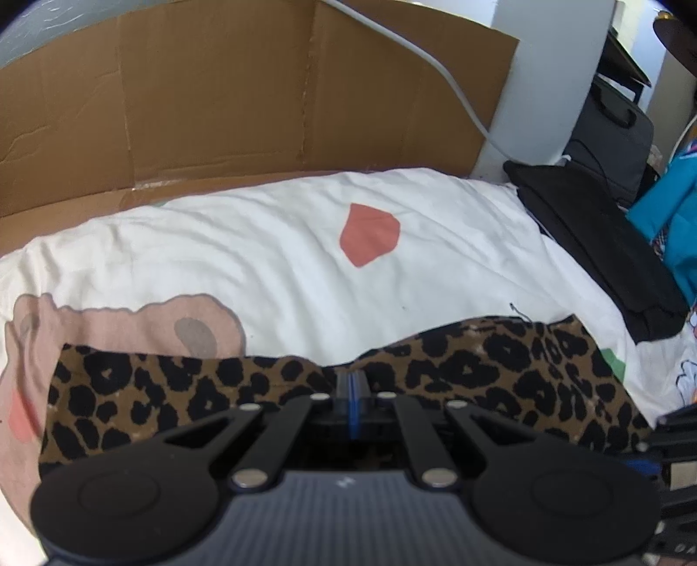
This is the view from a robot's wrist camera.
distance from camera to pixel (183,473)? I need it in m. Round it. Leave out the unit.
0.05
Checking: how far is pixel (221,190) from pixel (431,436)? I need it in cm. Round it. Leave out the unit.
31
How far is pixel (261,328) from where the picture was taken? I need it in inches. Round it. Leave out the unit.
7
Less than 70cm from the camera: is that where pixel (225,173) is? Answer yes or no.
Yes
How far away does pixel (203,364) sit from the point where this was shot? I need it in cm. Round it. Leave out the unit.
15
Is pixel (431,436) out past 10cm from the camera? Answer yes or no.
No
